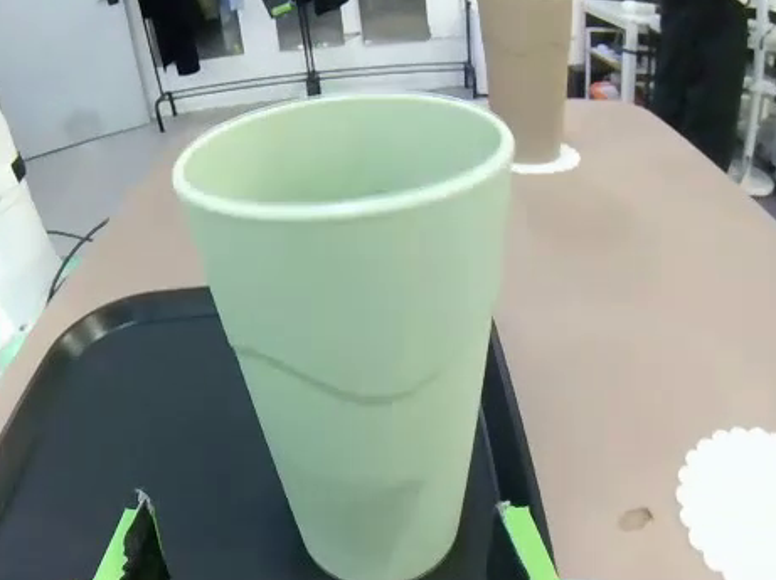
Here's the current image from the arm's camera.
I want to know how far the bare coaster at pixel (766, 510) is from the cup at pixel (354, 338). 0.217 m.
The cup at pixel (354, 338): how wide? 0.072 m.
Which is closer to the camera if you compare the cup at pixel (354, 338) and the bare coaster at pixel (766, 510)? The cup.
